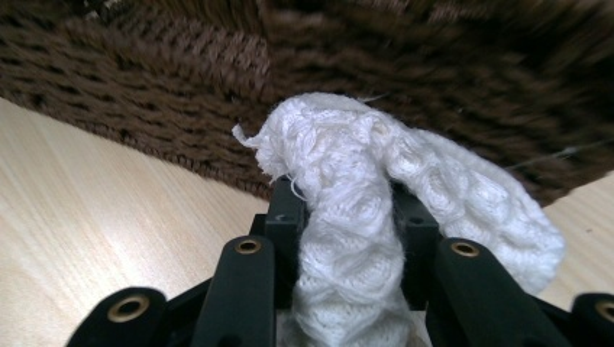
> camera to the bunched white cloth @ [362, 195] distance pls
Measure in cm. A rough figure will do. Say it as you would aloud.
seven centimetres
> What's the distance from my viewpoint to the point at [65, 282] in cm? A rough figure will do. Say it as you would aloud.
thirteen centimetres
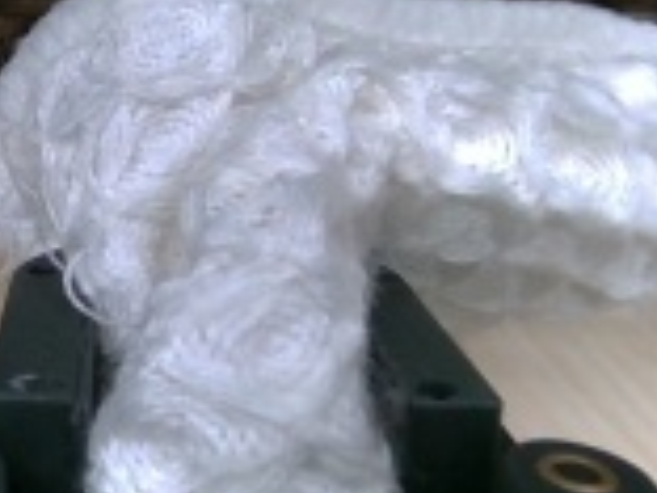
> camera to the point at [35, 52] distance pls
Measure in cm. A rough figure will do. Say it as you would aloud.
nine centimetres
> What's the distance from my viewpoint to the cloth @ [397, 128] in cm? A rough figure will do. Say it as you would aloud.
nine centimetres
